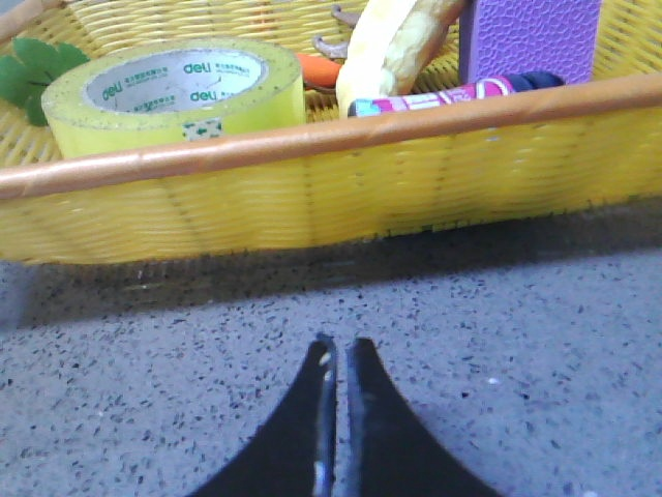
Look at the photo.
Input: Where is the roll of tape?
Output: In the yellow basket, on the left
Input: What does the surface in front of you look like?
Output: Grey with dark speckles, like stone
Input: please estimate depth for the wide yellow translucent tape roll at (177, 95)
Answer in cm. Use a full sentence.
Output: The distance from the camera to the wide yellow translucent tape roll at (177, 95) is 27.0 centimeters.
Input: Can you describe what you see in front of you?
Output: A yellow woven basket with a brownish rim sits on a grey speckled surface. It holds a roll of yellow tape, a purple block, a pale yellow curved object, a pink and dark blue tube-like item, something orange and a green leaf-shaped piece. The dark tips of your gripper show at the bottom of the view.
Input: Please estimate how far point (233, 147) lies from point (196, 44). Answer in cm. Use a full sentence.
Output: The actual distance between point (233, 147) and point (196, 44) is close to 15.1 centimeters.
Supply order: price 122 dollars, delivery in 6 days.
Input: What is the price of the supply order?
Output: 122 dollars
